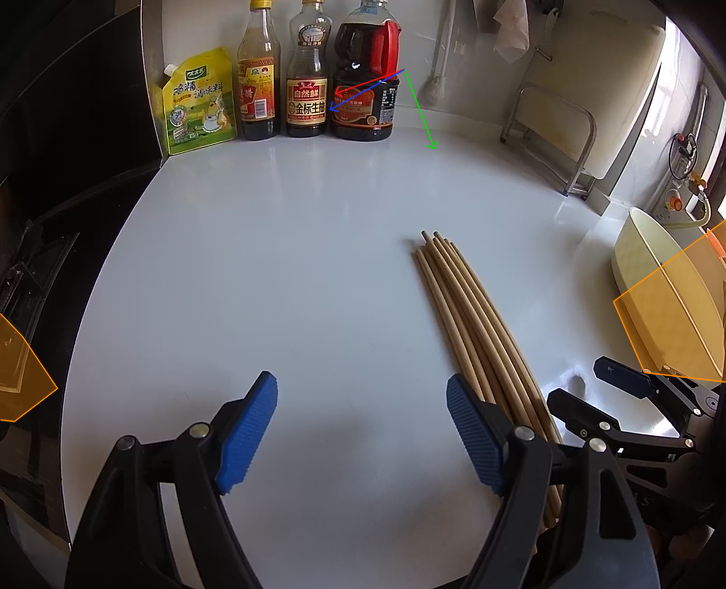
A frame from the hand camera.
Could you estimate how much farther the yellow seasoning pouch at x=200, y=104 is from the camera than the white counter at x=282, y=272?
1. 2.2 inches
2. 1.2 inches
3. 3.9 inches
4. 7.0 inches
3

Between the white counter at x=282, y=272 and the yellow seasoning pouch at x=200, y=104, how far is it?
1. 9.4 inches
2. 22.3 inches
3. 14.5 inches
3

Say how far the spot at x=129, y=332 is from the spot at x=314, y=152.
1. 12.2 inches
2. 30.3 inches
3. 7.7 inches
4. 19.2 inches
1

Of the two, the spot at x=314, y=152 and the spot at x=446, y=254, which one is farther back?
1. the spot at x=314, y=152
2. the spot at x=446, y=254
1

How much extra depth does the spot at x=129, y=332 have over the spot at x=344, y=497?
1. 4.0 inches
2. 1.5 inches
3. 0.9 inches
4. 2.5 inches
2

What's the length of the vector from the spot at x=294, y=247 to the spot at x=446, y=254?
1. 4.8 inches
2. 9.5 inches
1

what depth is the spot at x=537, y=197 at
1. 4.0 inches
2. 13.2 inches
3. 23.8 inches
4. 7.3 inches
2

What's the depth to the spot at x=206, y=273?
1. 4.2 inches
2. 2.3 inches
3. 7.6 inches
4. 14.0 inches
3

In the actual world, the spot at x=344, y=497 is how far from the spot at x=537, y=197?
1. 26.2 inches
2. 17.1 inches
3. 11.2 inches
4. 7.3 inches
2

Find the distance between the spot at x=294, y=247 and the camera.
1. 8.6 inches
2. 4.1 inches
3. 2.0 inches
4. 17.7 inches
1

